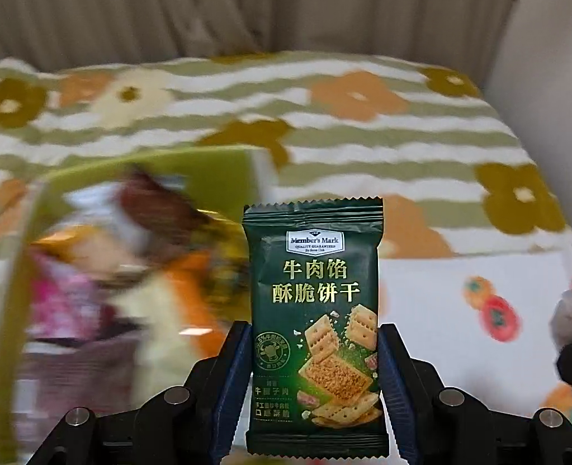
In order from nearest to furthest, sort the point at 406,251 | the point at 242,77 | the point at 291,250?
the point at 291,250, the point at 406,251, the point at 242,77

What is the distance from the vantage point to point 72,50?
1059mm

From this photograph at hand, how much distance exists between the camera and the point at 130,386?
0.579ft

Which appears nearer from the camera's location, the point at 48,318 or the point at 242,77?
the point at 48,318

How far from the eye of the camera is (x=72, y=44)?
103.7 centimetres

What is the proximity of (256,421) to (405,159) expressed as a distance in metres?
0.775

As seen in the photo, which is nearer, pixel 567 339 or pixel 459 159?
pixel 567 339

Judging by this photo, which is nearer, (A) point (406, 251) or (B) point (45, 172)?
(A) point (406, 251)

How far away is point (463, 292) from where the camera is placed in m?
0.365

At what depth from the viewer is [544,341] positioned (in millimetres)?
319

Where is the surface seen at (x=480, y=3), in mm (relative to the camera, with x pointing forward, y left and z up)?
(933, -703, 881)

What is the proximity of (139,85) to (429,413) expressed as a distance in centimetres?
107.7

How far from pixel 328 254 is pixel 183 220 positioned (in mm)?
149

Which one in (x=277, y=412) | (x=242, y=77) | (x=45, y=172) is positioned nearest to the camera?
(x=277, y=412)

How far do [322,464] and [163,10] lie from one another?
4.331 ft

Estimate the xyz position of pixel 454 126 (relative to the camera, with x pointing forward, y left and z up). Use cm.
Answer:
(87.0, -47.6, 30.9)

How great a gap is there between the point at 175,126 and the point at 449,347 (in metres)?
0.812

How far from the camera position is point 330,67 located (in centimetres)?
100.3

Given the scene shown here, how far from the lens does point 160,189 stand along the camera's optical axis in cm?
21.4

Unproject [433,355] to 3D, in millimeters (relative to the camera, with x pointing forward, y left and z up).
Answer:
(319, -153, -128)

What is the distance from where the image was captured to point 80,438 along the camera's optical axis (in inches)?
2.47

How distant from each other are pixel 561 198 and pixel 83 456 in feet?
3.881

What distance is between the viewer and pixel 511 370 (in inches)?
11.89
